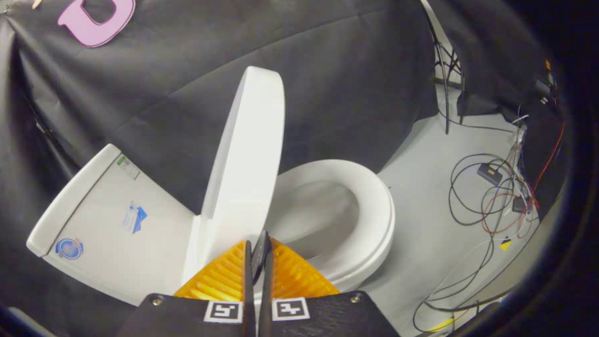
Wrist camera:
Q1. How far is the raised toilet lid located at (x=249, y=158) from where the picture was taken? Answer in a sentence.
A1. The raised toilet lid located at (x=249, y=158) appears at a camera distance of 12.7 cm.

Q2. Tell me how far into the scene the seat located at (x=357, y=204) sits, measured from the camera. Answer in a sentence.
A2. From the viewpoint of this photo, the seat located at (x=357, y=204) is 40.4 cm away.

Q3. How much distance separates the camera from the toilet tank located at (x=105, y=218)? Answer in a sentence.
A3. Relative to the camera, the toilet tank located at (x=105, y=218) sits at a depth of 26.6 cm.

